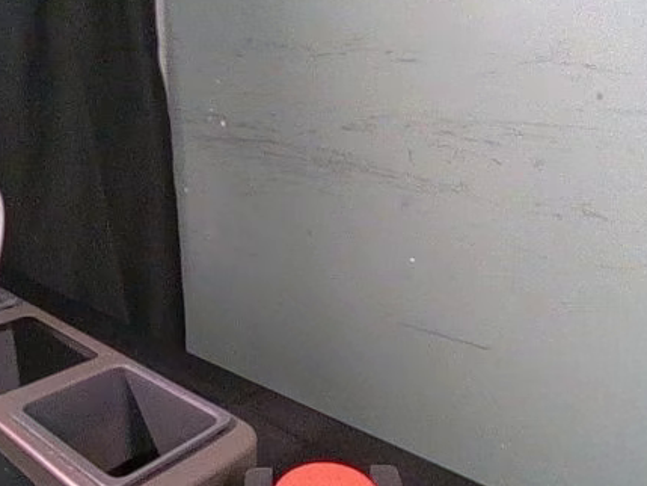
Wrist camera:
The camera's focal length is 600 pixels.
What depth does the camera see the spot at pixel <628, 391> at (mm)? A rough figure will do.
Answer:
638
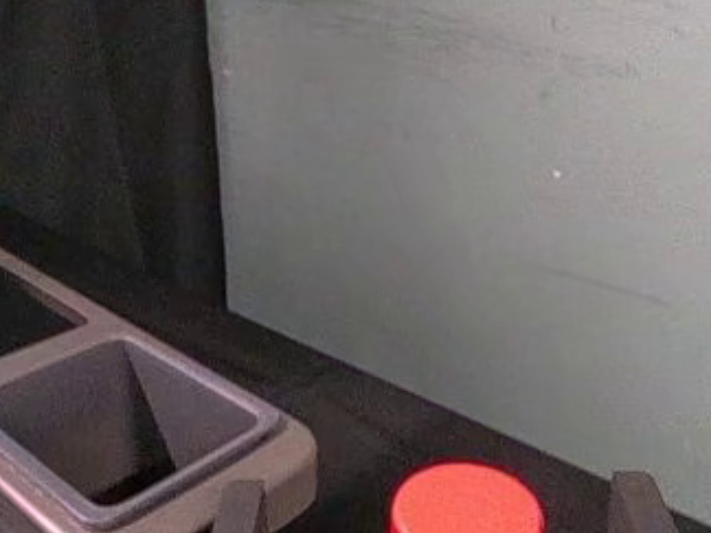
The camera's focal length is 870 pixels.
What depth does the camera see the spot at pixel <251, 242> at (mm)? A rough figure will do.
Answer:
1018
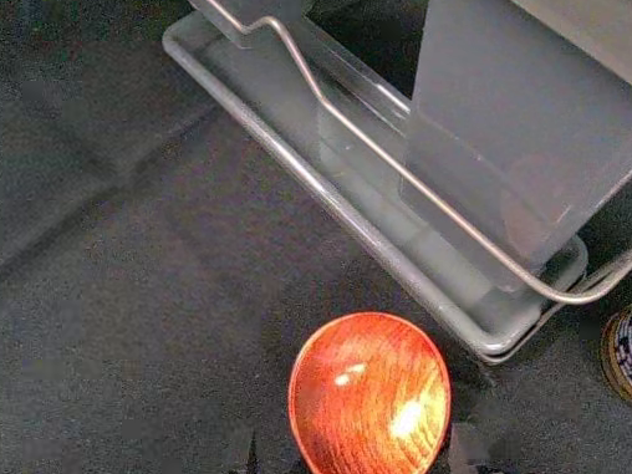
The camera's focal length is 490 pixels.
What depth does the camera see the spoon at <370, 397> at (mm)? A rough figure will do.
Answer:
189
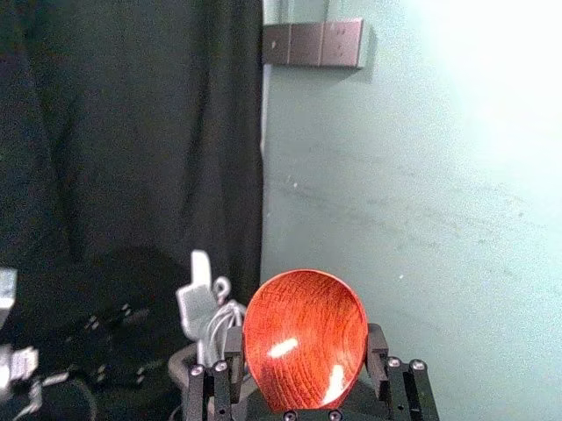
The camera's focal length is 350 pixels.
What depth does the camera see the spot at pixel <376, 357> at (mm)? A rough figure will do.
Answer:
142
